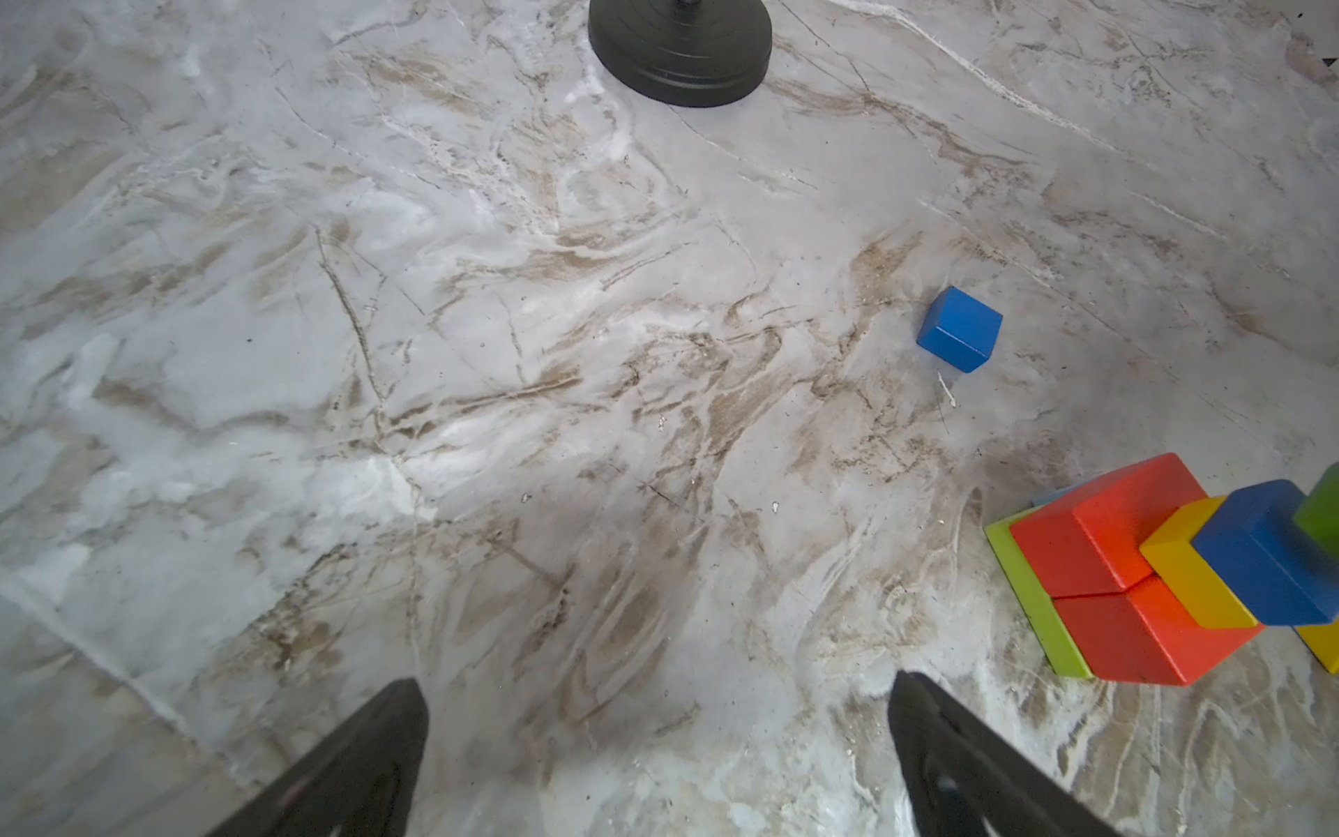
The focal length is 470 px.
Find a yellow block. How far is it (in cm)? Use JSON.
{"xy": [1215, 608], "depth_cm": 15.2}
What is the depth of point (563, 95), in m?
0.269
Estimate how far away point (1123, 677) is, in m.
0.170
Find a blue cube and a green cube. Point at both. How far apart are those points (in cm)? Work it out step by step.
Blue cube: at (959, 329), depth ≈ 23.0 cm
Green cube: at (1057, 643), depth ≈ 18.8 cm
Difference in the image plane ≈ 12.7 cm
Depth difference = 23.0 - 18.8 = 4.2 cm
Straight-line distance = √(difference in the image plane² + depth difference²) = √(12.7² + 4.2²) = 13.4 cm
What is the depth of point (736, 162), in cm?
27.0
